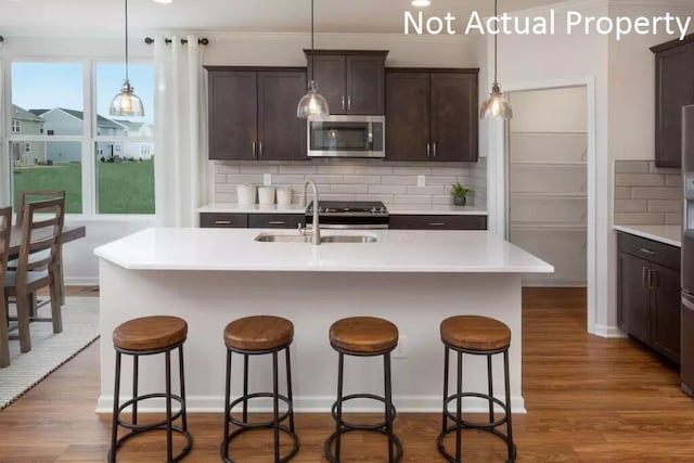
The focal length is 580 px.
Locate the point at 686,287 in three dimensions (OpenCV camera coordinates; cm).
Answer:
(191, 32, 327)

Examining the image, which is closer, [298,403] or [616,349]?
[298,403]

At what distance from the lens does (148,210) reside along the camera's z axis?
245 inches

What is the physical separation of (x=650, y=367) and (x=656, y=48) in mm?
2296

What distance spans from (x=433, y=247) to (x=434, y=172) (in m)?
2.88

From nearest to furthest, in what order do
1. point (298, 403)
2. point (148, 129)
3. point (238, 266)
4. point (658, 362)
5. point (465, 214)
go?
point (238, 266), point (298, 403), point (658, 362), point (465, 214), point (148, 129)

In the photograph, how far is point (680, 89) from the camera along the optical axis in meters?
4.05

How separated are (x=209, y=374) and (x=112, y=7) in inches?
134

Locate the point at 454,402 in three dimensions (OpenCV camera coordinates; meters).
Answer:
(0.58, 0.92, 3.13)

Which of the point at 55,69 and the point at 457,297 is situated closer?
the point at 457,297

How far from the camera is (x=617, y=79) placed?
14.3 ft

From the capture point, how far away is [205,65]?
18.1 ft

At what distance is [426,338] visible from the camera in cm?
308

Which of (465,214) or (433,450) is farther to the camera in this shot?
(465,214)

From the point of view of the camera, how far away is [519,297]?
306 cm

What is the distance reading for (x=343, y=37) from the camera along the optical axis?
224 inches

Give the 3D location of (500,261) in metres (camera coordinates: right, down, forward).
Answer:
(0.71, 0.14, 2.70)

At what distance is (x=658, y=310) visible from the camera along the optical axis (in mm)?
3824

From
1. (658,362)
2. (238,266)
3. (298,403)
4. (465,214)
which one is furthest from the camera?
(465,214)

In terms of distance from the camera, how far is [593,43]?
14.6 ft

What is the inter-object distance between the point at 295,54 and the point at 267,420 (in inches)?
152

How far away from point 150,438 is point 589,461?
204 cm

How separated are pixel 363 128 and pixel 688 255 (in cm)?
298
